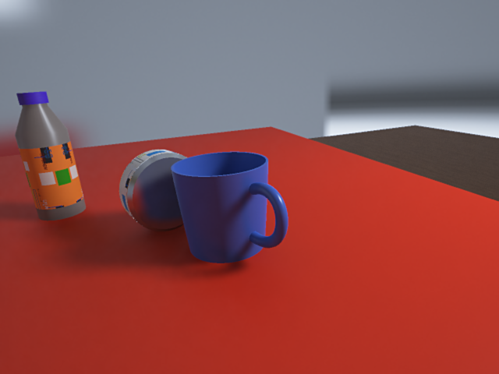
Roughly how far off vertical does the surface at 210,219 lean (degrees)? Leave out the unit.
5

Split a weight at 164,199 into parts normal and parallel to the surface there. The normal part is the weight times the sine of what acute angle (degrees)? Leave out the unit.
0

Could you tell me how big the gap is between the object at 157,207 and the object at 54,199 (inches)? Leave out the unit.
4.2

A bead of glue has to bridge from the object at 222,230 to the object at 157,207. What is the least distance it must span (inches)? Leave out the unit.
0.8

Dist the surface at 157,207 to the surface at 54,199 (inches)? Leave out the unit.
6.1

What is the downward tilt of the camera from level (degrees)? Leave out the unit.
19

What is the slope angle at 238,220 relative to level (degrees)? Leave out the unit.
85

